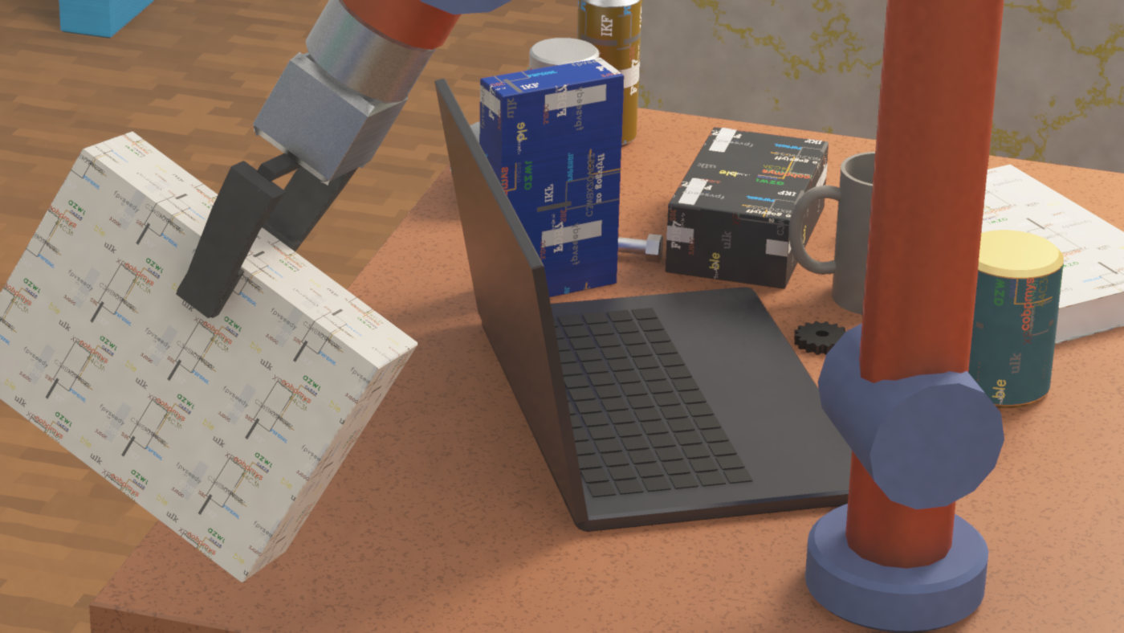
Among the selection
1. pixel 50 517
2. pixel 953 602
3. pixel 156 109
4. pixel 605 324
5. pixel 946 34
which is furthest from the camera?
pixel 156 109

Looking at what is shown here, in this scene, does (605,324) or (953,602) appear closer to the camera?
(953,602)

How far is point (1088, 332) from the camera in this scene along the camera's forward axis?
7.471ft

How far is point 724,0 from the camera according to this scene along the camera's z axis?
2.881m

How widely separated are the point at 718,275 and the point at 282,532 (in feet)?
2.243

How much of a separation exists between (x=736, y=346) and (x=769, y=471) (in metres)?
0.184

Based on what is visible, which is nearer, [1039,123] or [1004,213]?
[1004,213]

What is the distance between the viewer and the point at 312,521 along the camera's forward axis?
2.007 metres

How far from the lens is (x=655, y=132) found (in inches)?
102.29

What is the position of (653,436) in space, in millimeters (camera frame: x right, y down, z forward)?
(63, 83, 2094)

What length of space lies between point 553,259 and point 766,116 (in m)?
0.673

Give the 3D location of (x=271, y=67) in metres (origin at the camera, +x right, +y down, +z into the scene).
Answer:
(-0.449, -0.385, 4.695)

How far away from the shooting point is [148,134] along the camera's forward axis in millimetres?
4455

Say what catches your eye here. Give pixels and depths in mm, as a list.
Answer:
- box [182,377]: 1717 mm

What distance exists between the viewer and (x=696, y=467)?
6.751ft

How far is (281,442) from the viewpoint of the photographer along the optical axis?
1.706m

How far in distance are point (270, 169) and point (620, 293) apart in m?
0.710

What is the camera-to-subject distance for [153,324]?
1.715 meters
